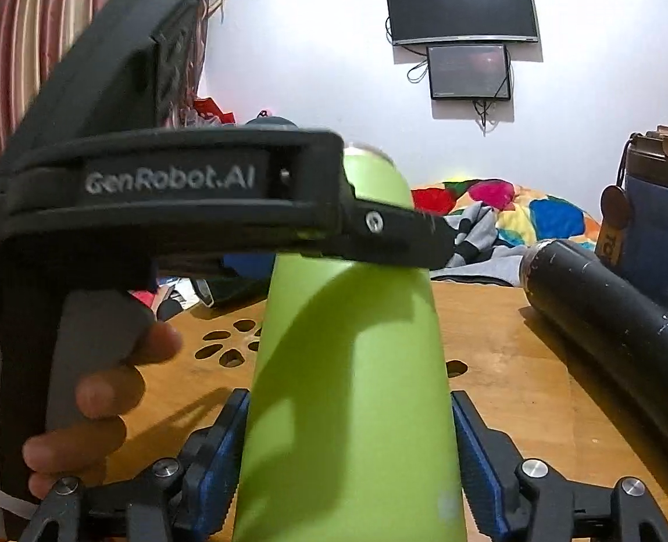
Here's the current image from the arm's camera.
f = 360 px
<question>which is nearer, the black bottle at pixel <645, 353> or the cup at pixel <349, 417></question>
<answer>the cup</answer>
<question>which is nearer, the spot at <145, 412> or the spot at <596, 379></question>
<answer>the spot at <596, 379></answer>
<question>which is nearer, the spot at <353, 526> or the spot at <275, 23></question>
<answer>the spot at <353, 526></answer>
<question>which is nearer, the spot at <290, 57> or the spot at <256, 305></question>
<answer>the spot at <256, 305></answer>
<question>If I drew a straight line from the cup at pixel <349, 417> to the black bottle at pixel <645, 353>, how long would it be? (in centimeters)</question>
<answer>15.2 cm</answer>
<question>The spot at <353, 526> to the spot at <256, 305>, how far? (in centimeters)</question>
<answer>29.4 cm</answer>
